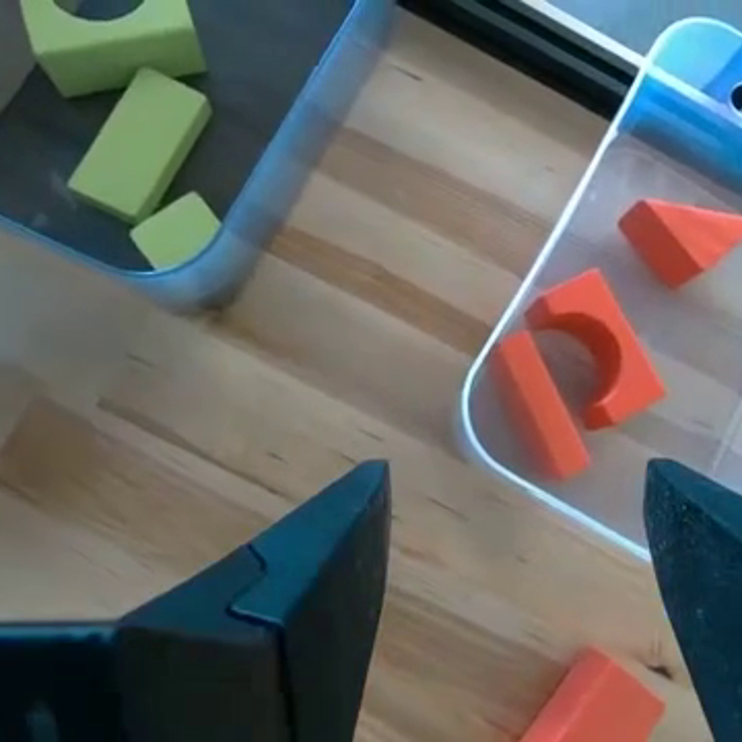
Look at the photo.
Input: After mirroring the image horizontally, which of the two has the smaller x coordinate, the yellow block at pixel (157, 120) or the orange-red block at pixel (685, 235)?
Output: the orange-red block
Input: Which way would you flick the orange-red block at pixel (685, 235), left or right from the camera's view, to widen its gap to the yellow block at pixel (157, 120)?
Output: right
